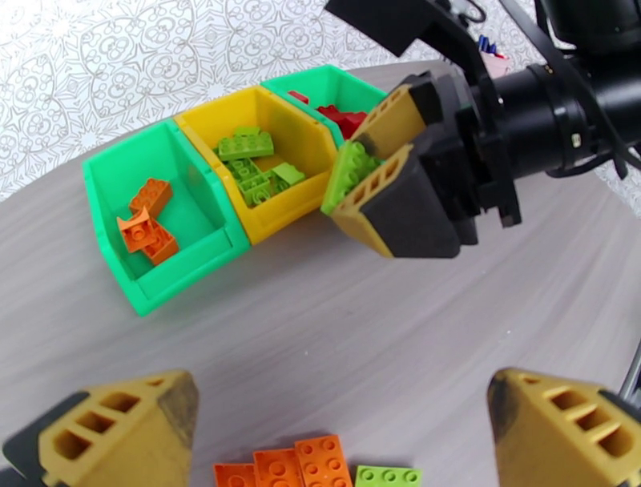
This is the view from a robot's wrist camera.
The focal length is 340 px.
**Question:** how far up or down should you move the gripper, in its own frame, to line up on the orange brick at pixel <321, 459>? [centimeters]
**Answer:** Go 14.6 centimeters down.

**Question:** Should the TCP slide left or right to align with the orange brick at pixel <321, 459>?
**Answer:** Left for the orange brick at pixel <321, 459>.

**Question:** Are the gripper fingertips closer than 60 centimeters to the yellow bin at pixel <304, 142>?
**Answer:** Yes.

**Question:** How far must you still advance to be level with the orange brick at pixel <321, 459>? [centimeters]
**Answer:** Looks like 4.0 centimeters.

